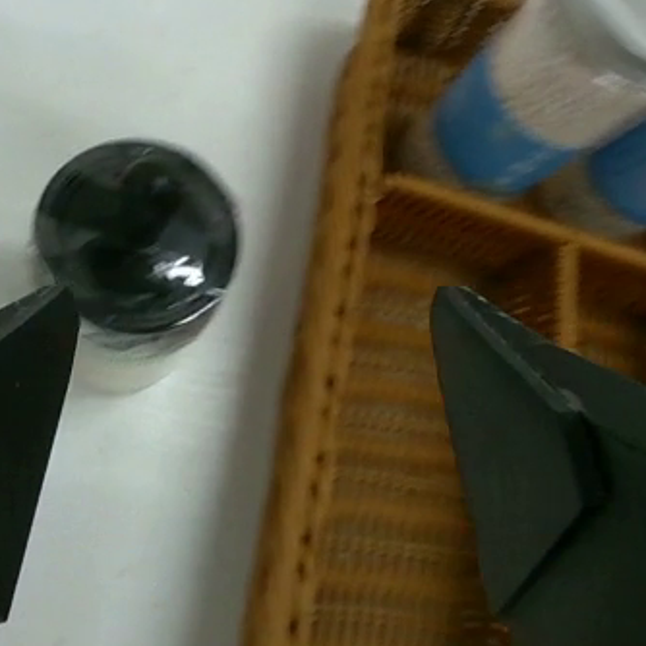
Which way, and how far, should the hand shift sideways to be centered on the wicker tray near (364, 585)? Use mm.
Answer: Right 40 millimeters
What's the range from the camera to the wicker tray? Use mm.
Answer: 301 millimeters
